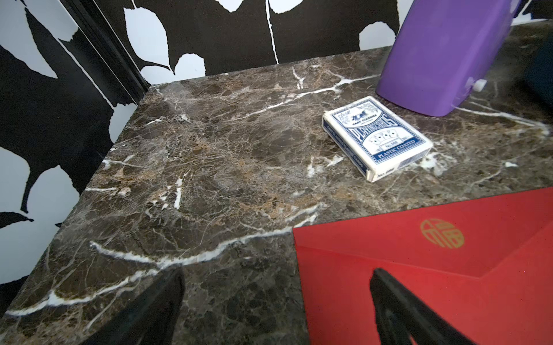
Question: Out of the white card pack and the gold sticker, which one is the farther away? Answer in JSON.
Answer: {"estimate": "white card pack"}

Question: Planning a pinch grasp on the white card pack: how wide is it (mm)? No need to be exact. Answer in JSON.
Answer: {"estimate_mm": 90}

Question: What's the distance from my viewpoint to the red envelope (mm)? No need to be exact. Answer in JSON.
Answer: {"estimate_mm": 142}

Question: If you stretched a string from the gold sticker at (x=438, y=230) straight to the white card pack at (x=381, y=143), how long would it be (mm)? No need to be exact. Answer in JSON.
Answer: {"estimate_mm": 83}

